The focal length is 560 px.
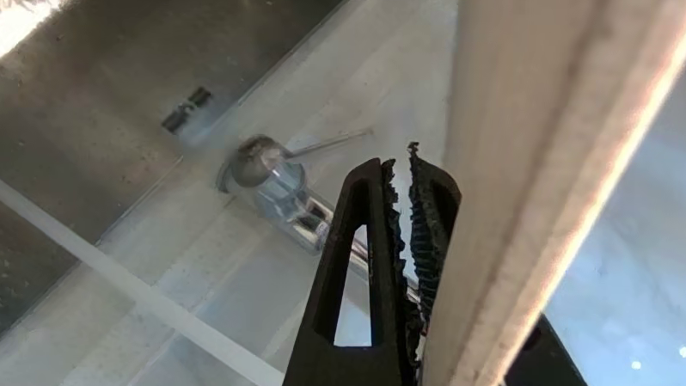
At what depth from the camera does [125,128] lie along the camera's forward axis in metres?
0.46

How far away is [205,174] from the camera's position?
46.4 centimetres

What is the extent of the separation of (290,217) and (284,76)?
124 millimetres

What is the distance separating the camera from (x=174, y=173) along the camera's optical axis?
44.9cm

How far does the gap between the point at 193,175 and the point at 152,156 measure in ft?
0.12

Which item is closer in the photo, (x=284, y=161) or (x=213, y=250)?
(x=284, y=161)

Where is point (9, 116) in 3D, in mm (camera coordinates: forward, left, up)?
(455, 272, 62)

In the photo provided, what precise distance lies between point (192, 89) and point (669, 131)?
50.4cm

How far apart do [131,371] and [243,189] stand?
197mm

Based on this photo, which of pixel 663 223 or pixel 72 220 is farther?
pixel 663 223

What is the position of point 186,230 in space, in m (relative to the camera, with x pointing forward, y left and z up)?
(0.494, 0.139, -0.034)

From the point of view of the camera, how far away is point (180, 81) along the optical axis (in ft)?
1.57

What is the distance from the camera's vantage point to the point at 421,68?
1.986 ft

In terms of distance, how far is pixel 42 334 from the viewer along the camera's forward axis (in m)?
0.41

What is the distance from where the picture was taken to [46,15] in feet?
1.60

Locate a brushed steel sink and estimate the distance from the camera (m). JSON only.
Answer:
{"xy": [81, 85], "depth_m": 0.469}

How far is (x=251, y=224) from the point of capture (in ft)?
1.74

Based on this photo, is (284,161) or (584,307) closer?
(284,161)
